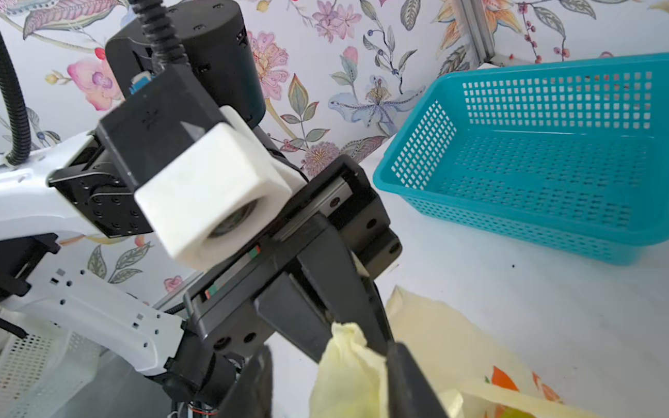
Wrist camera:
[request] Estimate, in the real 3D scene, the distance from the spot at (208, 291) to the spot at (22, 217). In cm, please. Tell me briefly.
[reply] Taking depth into account, the spot at (208, 291) and the spot at (22, 217) are 20.1 cm apart.
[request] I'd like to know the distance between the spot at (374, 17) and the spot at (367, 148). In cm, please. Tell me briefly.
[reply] The real-world distance between the spot at (374, 17) and the spot at (367, 148) is approximately 28.3 cm.
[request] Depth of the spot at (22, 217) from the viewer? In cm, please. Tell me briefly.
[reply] The spot at (22, 217) sits 25.5 cm from the camera.
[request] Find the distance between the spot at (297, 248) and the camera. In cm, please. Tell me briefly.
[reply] Relative to the camera, the spot at (297, 248) sits at a depth of 15.4 cm.
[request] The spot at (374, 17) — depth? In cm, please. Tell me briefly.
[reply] From where the picture was taken, the spot at (374, 17) is about 69.6 cm away.
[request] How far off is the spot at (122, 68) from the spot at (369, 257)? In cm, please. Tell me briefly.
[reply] The Euclidean distance from the spot at (369, 257) to the spot at (122, 68) measures 15.3 cm.
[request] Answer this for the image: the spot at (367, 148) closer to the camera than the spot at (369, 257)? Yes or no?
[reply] No
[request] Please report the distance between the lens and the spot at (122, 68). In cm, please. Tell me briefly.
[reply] From the lens, the spot at (122, 68) is about 16.2 cm away.
